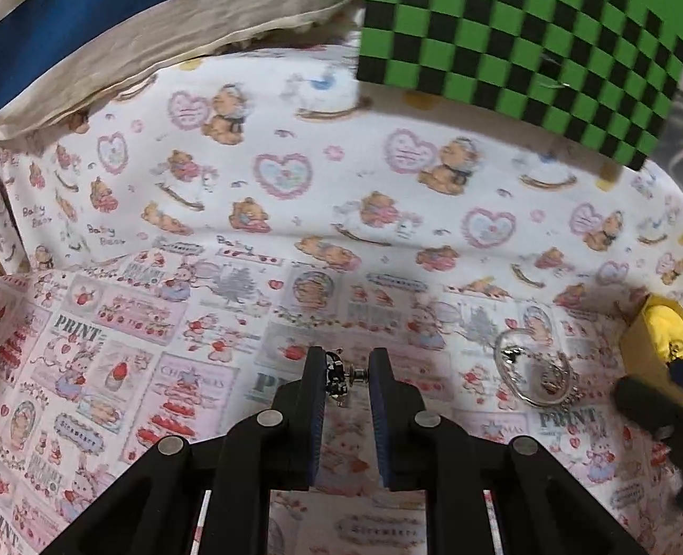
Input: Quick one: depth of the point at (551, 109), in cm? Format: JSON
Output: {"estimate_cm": 11.4}
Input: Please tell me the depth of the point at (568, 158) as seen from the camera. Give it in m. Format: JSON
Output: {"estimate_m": 0.147}
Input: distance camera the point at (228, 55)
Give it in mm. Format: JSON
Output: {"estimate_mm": 150}
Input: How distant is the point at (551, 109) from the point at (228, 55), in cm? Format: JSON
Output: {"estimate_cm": 17.8}
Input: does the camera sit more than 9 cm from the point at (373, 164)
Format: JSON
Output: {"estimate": true}
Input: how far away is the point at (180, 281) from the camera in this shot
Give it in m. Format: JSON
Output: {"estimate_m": 0.214}
